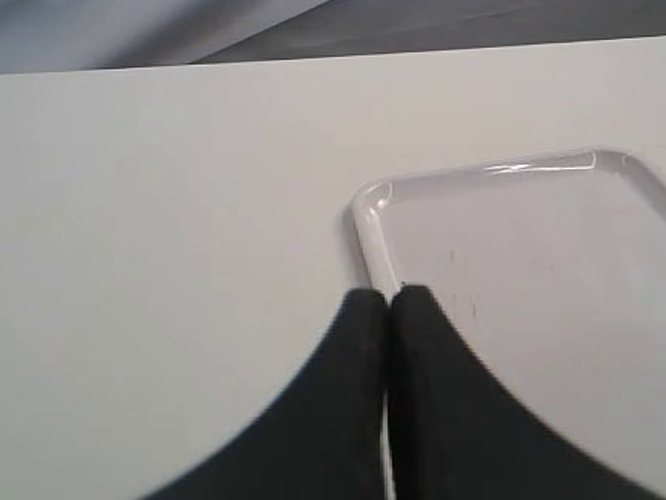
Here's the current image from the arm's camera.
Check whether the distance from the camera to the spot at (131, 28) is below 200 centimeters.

Yes

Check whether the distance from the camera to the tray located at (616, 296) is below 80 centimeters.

Yes

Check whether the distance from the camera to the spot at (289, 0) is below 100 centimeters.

Yes

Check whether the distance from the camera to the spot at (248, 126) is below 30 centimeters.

No

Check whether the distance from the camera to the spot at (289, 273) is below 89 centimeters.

Yes

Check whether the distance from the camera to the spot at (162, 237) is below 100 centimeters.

Yes

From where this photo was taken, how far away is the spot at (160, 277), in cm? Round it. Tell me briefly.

It's 43 centimeters away.

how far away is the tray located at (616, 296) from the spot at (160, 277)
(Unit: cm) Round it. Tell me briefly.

Around 24 centimeters.

